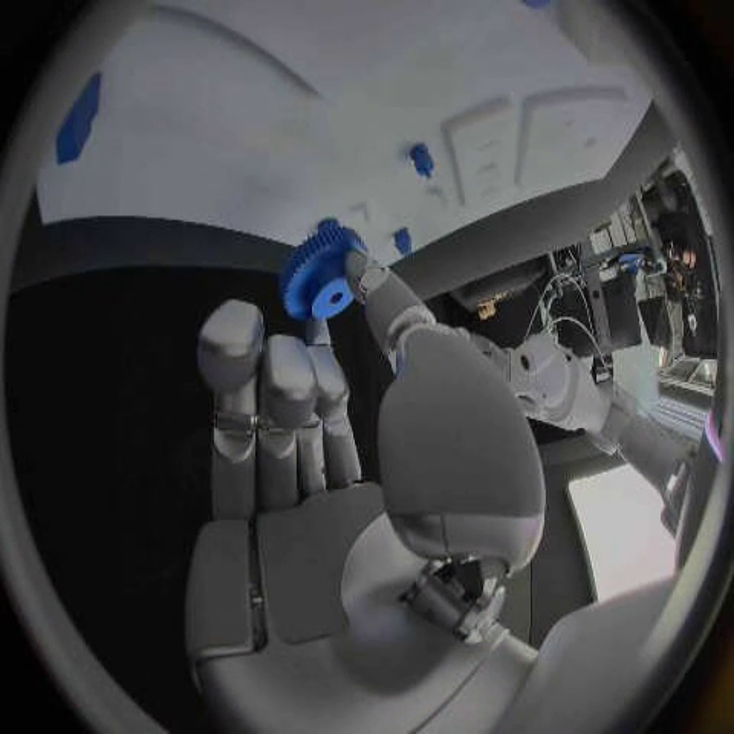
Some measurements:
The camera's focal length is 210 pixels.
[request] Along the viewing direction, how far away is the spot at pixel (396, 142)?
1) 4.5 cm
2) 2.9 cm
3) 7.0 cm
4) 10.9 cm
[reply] 4
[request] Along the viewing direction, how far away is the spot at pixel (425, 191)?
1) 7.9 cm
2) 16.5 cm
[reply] 2
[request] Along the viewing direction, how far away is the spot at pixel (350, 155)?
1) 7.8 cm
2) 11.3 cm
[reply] 2
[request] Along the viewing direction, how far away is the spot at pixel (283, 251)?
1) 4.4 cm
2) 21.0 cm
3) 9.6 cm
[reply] 2
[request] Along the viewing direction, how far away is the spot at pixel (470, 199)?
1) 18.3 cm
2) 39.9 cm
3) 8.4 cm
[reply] 1
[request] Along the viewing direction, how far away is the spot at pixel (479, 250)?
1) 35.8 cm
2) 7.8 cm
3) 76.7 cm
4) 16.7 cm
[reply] 1
